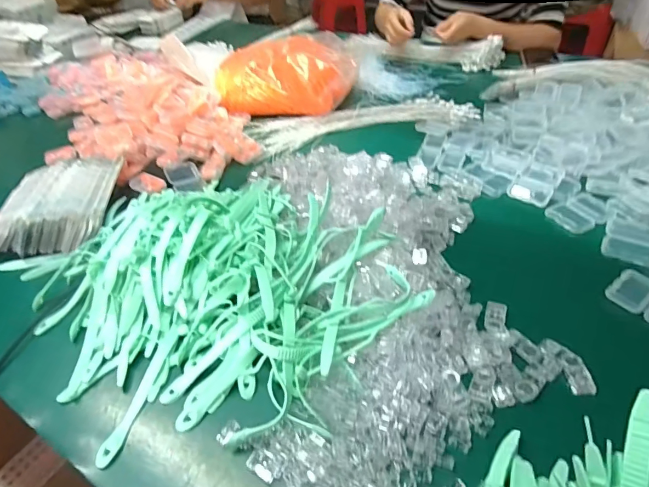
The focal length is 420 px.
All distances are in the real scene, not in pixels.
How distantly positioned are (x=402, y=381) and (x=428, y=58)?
3.037 ft

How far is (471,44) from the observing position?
3.438 ft

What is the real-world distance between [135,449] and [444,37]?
3.410 ft

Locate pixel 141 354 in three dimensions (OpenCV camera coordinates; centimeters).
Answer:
(-20.2, 12.3, 45.0)

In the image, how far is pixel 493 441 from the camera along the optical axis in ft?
1.249

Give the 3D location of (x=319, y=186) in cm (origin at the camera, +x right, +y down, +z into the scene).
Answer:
(-0.8, -8.4, 61.4)

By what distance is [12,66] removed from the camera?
3.471 feet

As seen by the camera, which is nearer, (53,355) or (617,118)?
(53,355)

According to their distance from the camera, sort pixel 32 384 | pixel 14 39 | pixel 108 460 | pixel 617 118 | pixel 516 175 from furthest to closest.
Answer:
pixel 14 39 → pixel 617 118 → pixel 516 175 → pixel 32 384 → pixel 108 460

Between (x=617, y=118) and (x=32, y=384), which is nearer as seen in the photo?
(x=32, y=384)

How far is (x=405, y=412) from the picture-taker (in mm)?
390

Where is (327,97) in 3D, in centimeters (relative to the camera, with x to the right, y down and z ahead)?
(0.5, -28.4, 82.1)

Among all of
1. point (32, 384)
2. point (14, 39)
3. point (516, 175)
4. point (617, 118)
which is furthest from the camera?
point (14, 39)

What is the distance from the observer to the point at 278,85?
835 millimetres

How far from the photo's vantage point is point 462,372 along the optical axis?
42.9 centimetres

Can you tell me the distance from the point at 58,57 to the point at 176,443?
1.102m

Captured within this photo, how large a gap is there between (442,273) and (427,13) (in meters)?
1.084

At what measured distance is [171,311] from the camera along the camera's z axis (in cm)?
47.2

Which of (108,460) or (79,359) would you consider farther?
(79,359)

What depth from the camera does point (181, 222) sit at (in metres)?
0.489

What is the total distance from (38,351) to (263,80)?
628mm

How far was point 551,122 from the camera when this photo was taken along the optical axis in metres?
0.748

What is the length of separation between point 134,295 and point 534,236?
52.4 cm
